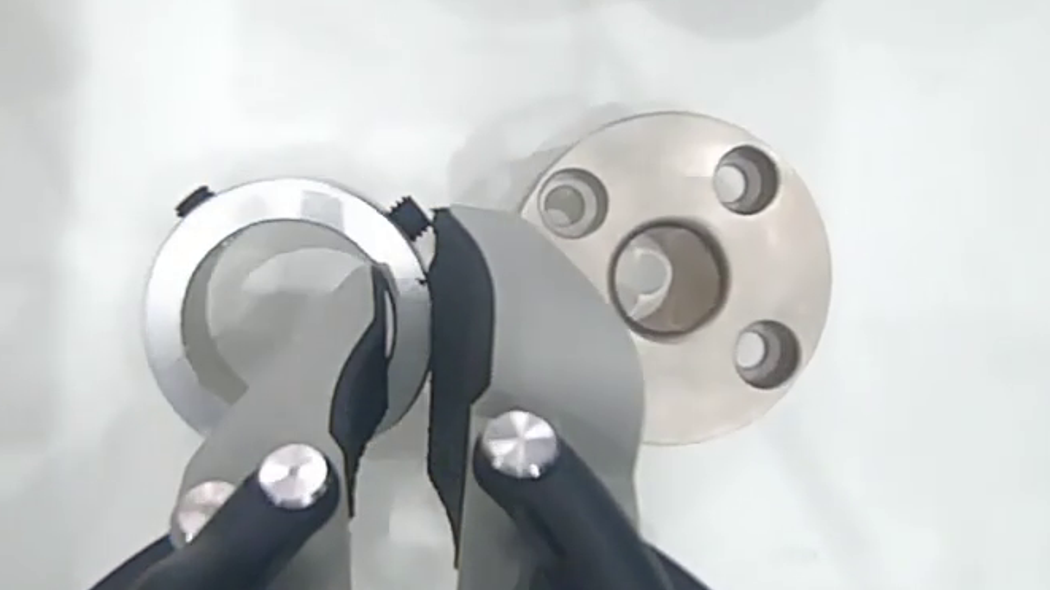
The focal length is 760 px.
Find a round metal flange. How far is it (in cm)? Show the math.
Location: (688, 225)
Edges: (621, 121), (774, 402)
Span in the image = √((774 − 621)² + (402 − 121)²) = 320 px
Actual span ≈ 5.5 cm
Distance from the camera = focal length × actual span / span in the image = 760 × 5.5 / 320 = 13.1 cm
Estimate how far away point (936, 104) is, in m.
0.15
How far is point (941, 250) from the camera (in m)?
0.15
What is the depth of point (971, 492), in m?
0.15
